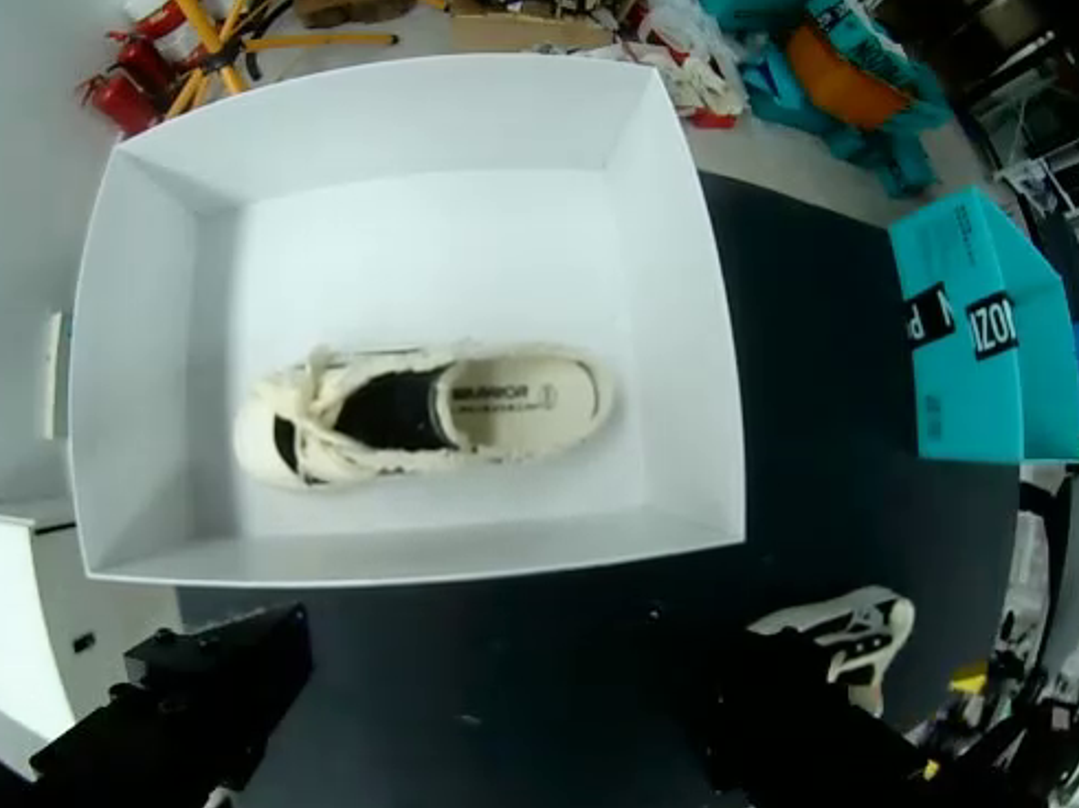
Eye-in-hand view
[request] How wide must the gripper open to fit around the shoe at <341, 418> (mm)?
[reply] 68 mm
[request] The white box at <488, 198> or the shoe at <341, 418>: which one is farther away from the camera?
[reply] The white box
